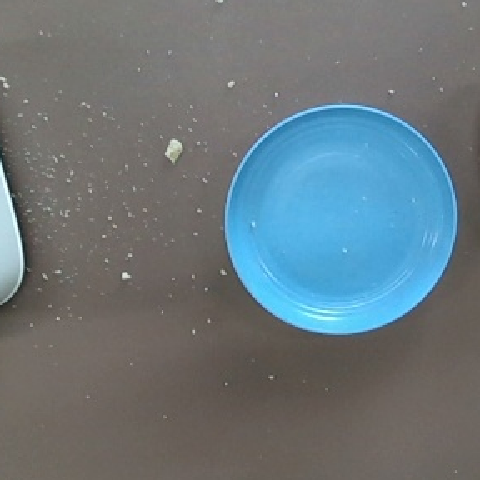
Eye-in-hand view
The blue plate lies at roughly 569mm from the camera.
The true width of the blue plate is 196mm.
